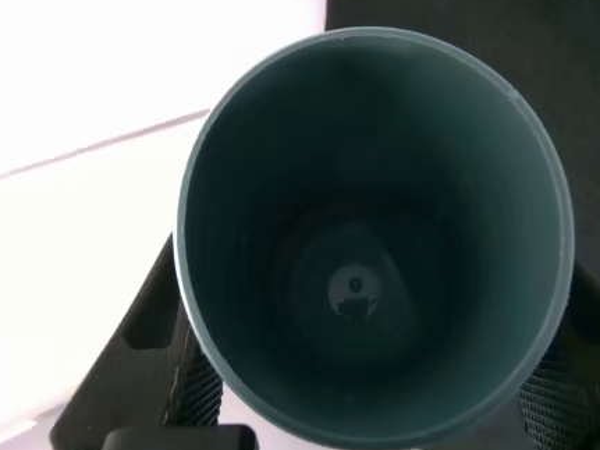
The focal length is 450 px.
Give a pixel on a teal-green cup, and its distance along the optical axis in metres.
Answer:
[375, 238], 0.144 metres

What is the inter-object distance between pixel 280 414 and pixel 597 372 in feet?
0.17

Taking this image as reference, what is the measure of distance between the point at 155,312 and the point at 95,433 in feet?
0.08

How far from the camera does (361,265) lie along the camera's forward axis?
144 mm

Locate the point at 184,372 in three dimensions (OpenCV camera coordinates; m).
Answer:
(-0.020, 0.026, 0.079)

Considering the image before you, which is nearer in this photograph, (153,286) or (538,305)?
(538,305)

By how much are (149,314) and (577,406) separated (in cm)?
8.0

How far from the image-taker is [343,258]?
14.5cm

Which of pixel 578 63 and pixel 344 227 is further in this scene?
pixel 578 63

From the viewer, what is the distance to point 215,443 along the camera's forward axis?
6.6 centimetres

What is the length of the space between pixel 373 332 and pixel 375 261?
0.02 m

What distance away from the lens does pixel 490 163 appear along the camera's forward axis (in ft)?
0.29

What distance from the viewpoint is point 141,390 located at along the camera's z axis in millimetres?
75

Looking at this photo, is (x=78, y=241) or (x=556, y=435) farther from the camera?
(x=78, y=241)

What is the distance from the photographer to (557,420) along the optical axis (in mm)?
81

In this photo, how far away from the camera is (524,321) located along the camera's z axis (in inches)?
2.99

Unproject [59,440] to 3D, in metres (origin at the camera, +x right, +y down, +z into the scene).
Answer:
(-0.037, 0.033, 0.069)

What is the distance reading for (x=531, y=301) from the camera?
7.6 cm
